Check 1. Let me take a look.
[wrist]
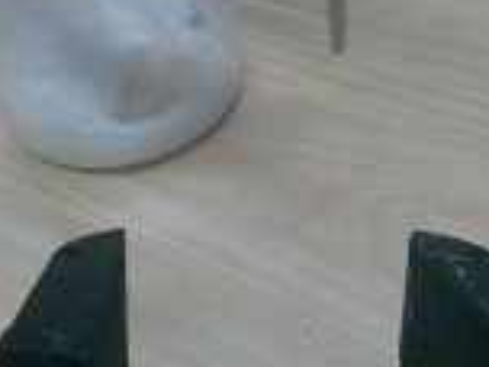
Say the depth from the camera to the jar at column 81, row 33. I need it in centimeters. 17.3
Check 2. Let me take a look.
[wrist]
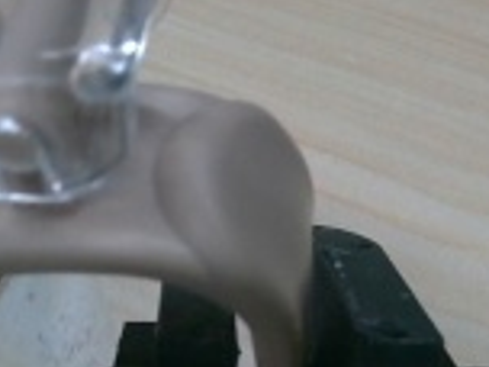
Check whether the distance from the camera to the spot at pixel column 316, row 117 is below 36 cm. yes
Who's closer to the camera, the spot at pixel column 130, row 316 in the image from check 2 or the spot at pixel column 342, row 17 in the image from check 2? spot at pixel column 130, row 316 in the image from check 2
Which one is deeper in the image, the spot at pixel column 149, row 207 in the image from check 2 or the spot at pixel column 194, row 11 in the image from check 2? spot at pixel column 194, row 11 in the image from check 2
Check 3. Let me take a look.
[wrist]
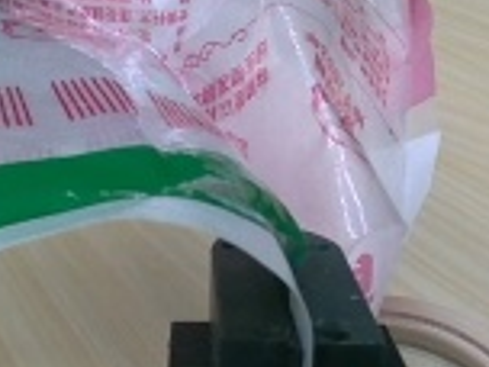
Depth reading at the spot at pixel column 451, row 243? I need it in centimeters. 30.8
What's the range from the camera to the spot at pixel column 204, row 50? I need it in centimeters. 15.4
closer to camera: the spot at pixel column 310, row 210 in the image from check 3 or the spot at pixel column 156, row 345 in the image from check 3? spot at pixel column 310, row 210 in the image from check 3
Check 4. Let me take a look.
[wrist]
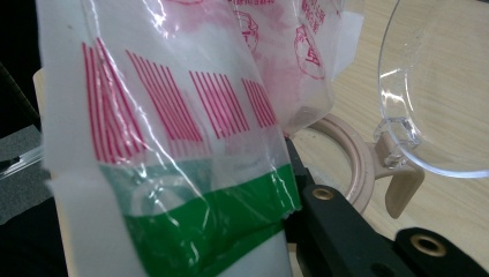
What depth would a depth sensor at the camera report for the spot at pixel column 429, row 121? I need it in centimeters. 24.1
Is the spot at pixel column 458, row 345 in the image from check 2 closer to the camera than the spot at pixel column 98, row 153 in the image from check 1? yes
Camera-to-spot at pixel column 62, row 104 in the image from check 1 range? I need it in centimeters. 18.8
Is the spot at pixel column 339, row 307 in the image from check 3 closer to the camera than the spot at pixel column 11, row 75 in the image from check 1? yes
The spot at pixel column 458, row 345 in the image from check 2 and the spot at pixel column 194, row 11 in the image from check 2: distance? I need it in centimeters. 11.9
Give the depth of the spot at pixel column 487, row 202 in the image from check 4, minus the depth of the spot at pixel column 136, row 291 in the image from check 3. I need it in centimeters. -12.1
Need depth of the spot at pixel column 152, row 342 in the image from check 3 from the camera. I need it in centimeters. 28.5
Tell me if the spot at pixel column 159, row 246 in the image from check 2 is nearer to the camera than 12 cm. yes
